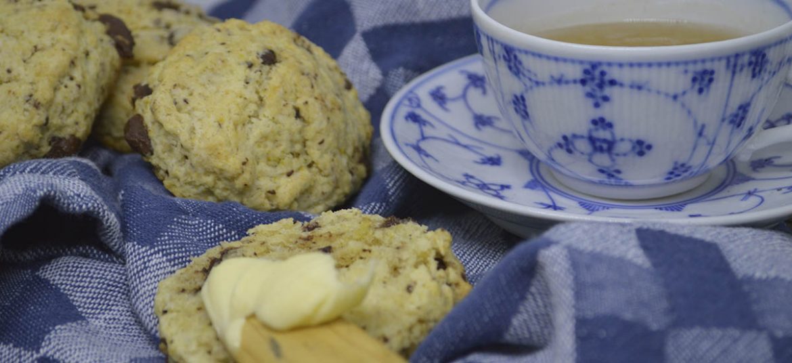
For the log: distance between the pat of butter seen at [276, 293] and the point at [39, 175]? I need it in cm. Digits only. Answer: 13.0
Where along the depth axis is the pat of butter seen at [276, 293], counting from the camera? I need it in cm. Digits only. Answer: 34.3
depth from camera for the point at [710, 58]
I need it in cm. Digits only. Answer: 40.6
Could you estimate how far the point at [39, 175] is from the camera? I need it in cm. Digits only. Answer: 43.7
